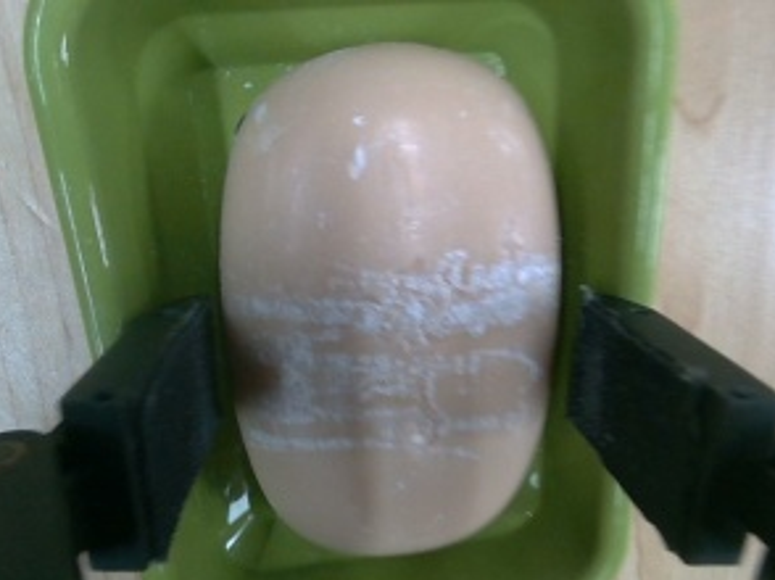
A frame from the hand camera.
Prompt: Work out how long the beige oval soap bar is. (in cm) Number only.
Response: 7.4

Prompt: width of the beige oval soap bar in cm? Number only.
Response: 4.7

